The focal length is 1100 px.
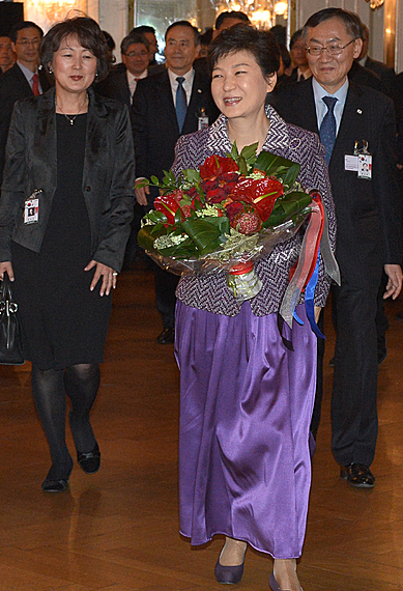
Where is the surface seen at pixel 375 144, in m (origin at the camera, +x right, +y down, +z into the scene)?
(0.70, -0.61, 4.38)

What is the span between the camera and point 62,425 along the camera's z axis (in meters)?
4.44

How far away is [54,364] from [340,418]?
1198 millimetres

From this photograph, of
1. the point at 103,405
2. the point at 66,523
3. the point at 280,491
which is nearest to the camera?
the point at 280,491

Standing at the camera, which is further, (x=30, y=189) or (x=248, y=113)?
(x=30, y=189)

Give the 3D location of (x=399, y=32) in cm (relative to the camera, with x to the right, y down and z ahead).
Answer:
(197, -262, 1082)

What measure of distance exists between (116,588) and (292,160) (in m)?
1.44

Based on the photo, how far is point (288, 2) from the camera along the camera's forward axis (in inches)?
546

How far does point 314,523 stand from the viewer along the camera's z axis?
407cm

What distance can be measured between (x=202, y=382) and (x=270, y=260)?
429 millimetres

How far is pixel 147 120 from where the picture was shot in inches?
285

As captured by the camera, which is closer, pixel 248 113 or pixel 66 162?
pixel 248 113

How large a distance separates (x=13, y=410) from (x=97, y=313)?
1611 millimetres

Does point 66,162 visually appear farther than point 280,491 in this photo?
Yes

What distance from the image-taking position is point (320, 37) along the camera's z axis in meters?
4.25

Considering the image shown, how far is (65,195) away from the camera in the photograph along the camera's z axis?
14.0ft

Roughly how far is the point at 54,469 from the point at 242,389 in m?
1.44

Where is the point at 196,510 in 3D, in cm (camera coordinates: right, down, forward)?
(-2, 66, 338)

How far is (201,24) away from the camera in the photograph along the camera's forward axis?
14262mm

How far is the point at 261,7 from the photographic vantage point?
14.1m

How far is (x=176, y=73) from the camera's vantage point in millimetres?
7194

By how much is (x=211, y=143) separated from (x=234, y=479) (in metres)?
1.03

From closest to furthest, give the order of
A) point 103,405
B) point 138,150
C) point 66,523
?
point 66,523
point 103,405
point 138,150
